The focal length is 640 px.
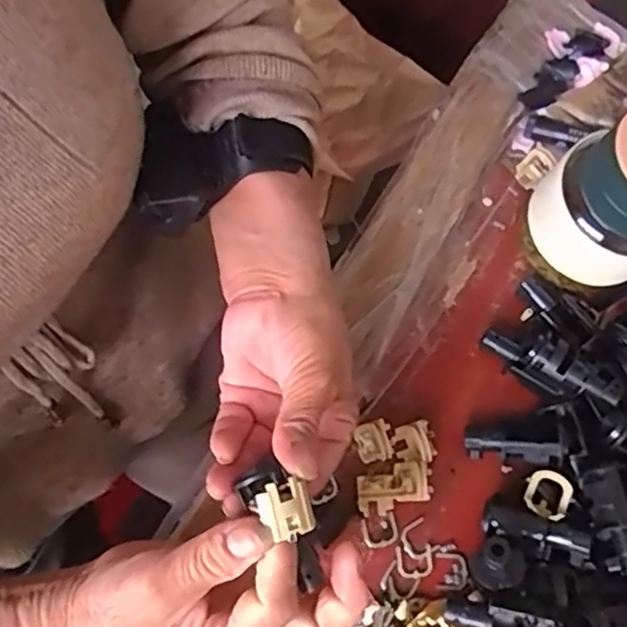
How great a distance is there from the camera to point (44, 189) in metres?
0.246

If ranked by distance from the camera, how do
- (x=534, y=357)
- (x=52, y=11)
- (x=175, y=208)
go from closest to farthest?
(x=52, y=11) < (x=175, y=208) < (x=534, y=357)

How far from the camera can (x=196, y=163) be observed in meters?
0.324

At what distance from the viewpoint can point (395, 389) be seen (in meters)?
0.376

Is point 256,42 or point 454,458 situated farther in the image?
point 454,458

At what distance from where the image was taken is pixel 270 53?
33.5cm

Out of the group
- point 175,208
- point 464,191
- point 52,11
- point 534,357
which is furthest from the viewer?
point 464,191

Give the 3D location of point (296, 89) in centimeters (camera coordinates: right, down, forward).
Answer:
(-0.9, -11.9, 33.9)

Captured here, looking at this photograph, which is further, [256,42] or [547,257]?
[547,257]

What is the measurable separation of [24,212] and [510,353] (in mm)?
261

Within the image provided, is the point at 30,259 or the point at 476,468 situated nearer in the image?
the point at 30,259

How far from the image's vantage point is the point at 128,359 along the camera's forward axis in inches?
14.68

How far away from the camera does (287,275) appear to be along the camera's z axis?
30.5 centimetres

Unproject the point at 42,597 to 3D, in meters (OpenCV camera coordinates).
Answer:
(-0.115, 0.121, 0.272)

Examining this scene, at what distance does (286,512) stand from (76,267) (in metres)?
0.138

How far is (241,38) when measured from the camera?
1.085 feet

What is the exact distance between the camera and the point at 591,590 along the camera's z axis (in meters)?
0.313

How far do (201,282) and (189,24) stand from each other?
0.523ft

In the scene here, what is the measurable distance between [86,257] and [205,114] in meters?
0.102

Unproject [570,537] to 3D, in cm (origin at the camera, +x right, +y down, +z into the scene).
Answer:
(12.9, 11.3, 32.1)

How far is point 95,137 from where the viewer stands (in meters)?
0.259

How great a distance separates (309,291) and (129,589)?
0.146 metres

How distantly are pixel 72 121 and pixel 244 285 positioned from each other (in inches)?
4.17
